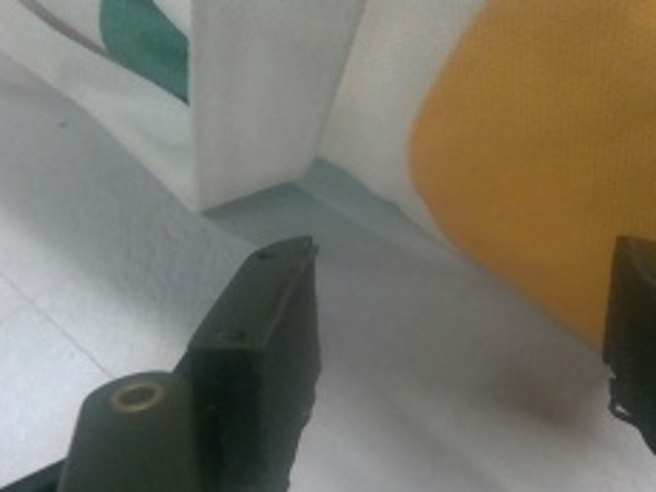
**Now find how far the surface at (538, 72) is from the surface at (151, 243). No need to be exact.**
They're about 12 centimeters apart.

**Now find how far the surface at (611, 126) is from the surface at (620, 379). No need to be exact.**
They're about 4 centimeters apart.

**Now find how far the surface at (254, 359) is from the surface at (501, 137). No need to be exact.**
They're about 8 centimeters apart.

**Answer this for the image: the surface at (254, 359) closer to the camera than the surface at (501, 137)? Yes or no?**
yes

